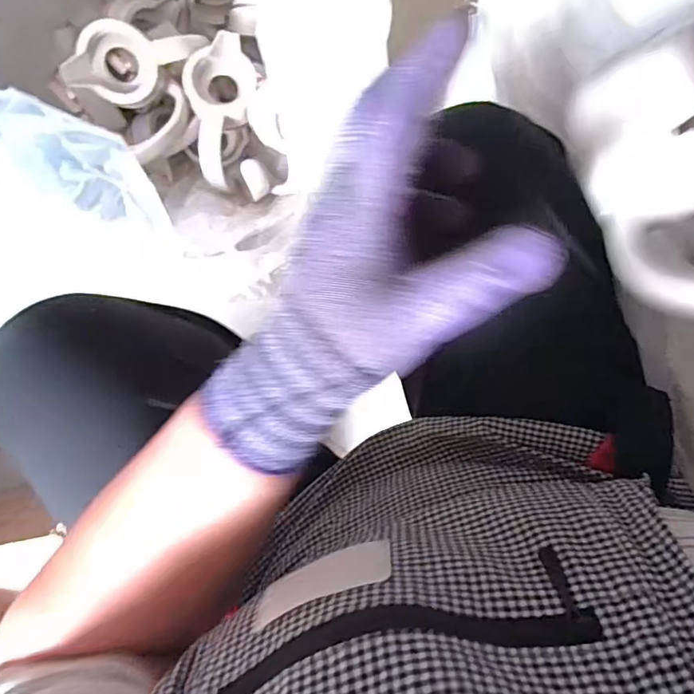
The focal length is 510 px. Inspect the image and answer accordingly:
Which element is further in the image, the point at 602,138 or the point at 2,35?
the point at 2,35

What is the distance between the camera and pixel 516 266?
0.184 m

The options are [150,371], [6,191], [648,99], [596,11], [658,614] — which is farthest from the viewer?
[6,191]

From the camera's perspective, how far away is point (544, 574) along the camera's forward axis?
208mm

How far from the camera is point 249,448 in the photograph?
240 mm

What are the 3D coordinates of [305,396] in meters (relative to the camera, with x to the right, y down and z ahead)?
(-0.017, 0.023, 0.227)

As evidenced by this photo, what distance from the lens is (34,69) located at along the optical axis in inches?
38.24

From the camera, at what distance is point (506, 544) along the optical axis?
0.232m

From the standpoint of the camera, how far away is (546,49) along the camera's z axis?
0.363 metres

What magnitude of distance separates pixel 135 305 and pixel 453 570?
337 mm

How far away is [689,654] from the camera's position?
0.162 meters

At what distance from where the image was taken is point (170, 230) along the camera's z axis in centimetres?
64.8

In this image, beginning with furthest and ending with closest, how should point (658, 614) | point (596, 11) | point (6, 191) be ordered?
point (6, 191) → point (596, 11) → point (658, 614)

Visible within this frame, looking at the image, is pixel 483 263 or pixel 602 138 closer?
pixel 483 263

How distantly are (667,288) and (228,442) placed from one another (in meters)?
0.216

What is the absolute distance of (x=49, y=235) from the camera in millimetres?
699

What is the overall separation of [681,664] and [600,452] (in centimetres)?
15.2

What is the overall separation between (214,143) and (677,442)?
0.628 m

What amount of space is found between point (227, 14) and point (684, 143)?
0.748 metres

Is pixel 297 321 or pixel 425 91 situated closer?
pixel 425 91

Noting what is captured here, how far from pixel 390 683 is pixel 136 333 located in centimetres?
35.3

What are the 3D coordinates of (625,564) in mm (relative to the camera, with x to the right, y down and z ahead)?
(118, 92, 199)

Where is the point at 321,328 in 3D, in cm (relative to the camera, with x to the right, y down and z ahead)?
(-0.9, -0.7, 21.2)
